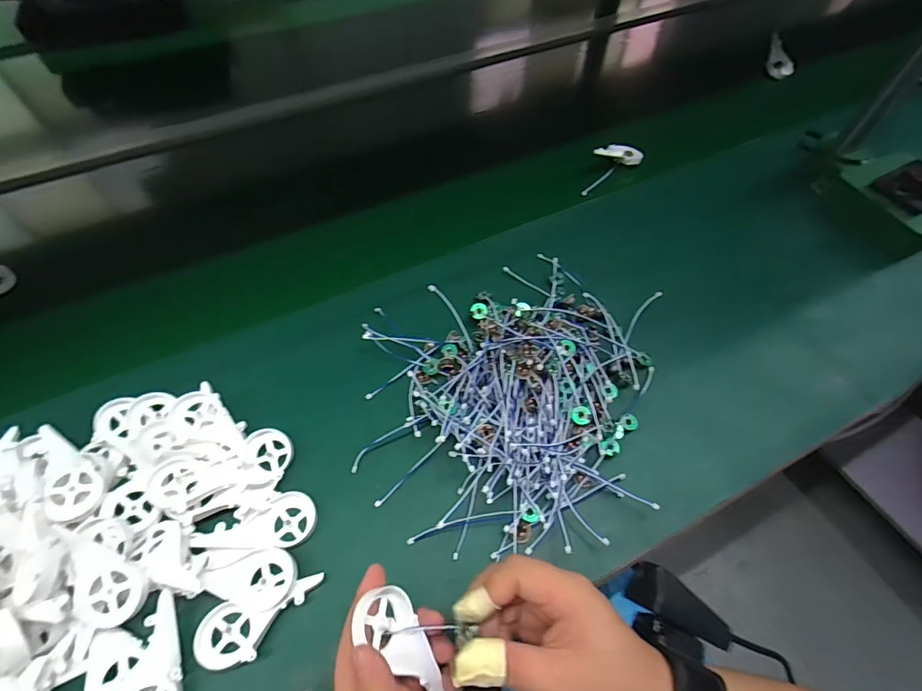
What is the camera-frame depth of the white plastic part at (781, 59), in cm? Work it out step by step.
Edge pixels: (772, 33), (793, 74)
True span parallel to the image plane ≈ 8.5 cm
Apparent span = sqrt((793 - 772)^2 + (74 - 33)^2) = 46 px
Focal length ≈ 450 px
Distance from the camera = focal length * true span / apparent span = 450 * 8.5 / 46 = 83.2 cm
